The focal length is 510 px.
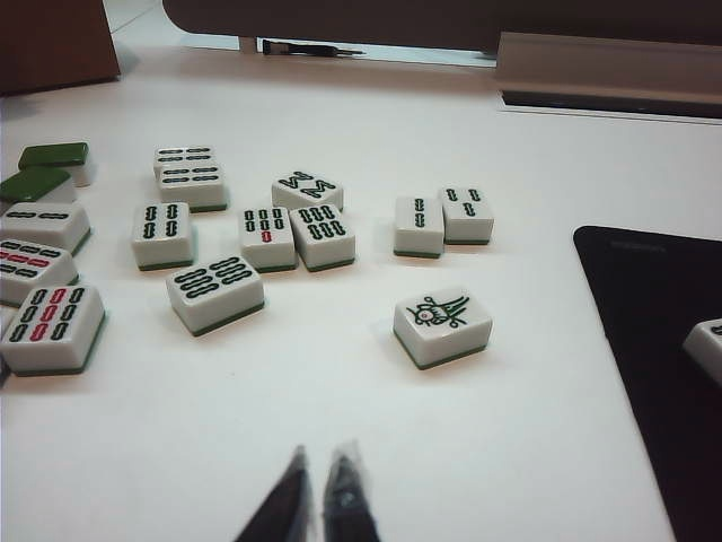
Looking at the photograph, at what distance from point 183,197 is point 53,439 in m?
0.19

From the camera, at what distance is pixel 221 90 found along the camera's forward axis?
59.4cm

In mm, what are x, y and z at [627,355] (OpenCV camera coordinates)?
(142, 46, 285)

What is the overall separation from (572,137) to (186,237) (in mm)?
404

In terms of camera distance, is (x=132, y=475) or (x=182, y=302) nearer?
(x=132, y=475)

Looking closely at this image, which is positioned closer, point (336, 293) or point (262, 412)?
point (262, 412)

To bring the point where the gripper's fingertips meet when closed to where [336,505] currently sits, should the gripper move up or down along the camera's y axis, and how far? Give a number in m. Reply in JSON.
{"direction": "down", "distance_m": 0.057}

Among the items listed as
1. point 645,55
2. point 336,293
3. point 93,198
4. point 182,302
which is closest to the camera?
point 182,302

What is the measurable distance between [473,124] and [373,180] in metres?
0.17

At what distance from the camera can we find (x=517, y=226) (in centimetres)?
38.9

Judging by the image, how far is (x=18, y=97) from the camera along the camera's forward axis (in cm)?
55.2

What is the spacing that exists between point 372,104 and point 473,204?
0.27m

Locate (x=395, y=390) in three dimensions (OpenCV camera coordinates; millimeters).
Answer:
(13, 60, 260)

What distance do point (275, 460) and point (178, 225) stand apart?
17.4 centimetres

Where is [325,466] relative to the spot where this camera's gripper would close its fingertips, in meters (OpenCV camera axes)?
(-0.011, 0.047, 0.130)

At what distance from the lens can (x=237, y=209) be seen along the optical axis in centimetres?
39.1

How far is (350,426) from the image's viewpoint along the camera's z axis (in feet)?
0.79

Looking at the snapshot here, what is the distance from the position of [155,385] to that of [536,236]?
0.899 ft

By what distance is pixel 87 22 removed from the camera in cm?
54.9

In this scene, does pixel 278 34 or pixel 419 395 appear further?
pixel 278 34

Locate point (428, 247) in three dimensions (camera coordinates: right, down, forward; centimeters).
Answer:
(3.9, -1.7, 34.6)

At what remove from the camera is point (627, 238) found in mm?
378

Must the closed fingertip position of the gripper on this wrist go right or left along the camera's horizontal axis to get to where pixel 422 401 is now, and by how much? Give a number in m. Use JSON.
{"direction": "right", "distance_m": 0.035}

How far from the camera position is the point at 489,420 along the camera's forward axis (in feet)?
0.81

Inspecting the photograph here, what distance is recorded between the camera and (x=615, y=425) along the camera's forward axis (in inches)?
9.80

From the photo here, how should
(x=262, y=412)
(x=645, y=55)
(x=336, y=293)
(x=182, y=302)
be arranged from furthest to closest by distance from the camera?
(x=645, y=55)
(x=336, y=293)
(x=182, y=302)
(x=262, y=412)

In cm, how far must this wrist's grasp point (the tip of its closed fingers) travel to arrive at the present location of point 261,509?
12.9
